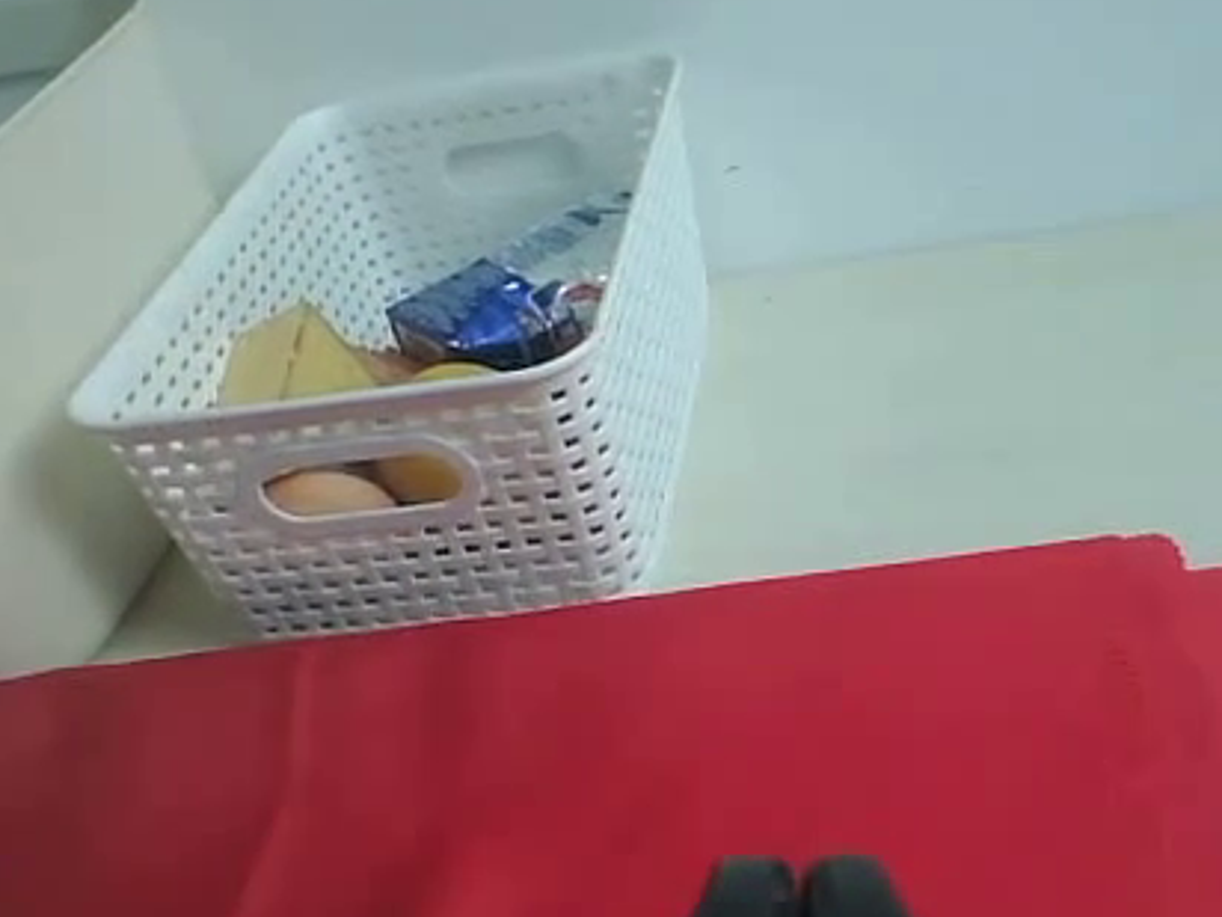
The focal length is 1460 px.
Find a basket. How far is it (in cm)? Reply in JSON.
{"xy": [375, 194], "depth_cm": 55.7}
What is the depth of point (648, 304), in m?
0.440
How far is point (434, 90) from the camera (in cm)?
53.5
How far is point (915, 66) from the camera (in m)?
0.517
